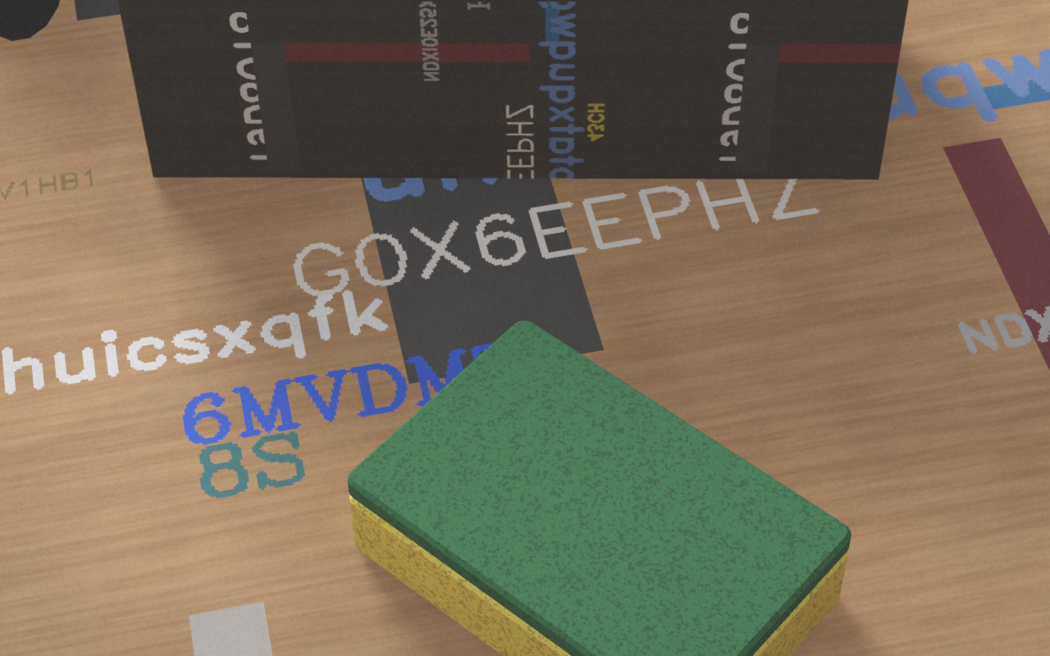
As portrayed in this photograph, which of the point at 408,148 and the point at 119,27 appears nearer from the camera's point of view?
the point at 408,148

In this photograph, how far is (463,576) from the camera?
0.468 m

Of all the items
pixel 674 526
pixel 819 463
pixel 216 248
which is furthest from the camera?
pixel 216 248

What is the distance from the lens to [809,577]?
1.516 ft

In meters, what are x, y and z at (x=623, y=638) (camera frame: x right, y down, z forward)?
(0.021, 0.065, 0.453)

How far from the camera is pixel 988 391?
52.9cm

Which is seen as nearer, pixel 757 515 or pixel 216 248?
pixel 757 515

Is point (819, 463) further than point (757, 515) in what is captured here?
Yes

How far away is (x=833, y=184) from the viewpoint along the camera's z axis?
0.574 meters

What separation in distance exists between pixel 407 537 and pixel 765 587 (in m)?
0.079

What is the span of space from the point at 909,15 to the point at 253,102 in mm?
191

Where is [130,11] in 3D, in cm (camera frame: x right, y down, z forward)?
(-9.6, -7.7, 53.1)

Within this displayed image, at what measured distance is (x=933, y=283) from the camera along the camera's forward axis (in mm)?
551

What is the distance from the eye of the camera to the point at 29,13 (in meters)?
0.457

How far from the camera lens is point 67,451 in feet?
1.705

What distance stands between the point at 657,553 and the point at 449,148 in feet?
0.480

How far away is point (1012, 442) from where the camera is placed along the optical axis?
0.519m

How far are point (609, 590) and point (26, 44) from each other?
25.7 cm

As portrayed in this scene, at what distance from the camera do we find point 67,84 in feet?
1.971

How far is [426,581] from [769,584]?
0.077 metres

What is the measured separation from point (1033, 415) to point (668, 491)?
0.340 ft

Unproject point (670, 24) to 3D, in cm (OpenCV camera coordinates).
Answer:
(3.6, -7.4, 53.3)

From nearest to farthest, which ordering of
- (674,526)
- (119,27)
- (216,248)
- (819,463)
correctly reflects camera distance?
(674,526) < (819,463) < (216,248) < (119,27)
